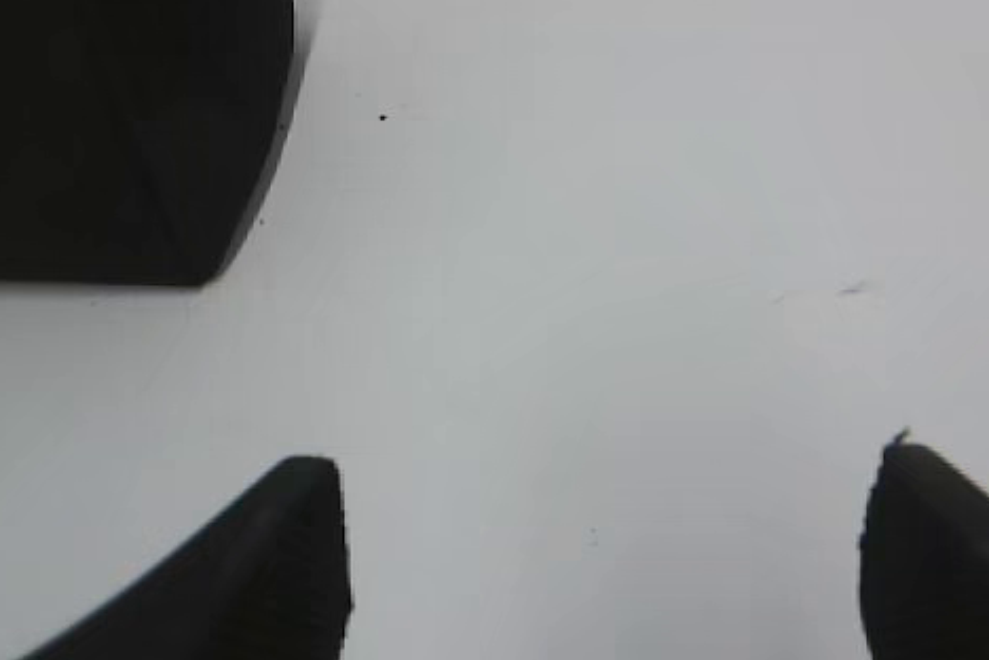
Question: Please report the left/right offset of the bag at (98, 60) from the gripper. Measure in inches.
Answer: Probably 6.2 in to the left.

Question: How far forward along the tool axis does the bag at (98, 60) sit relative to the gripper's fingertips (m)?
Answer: About 0.239 m, forward only.

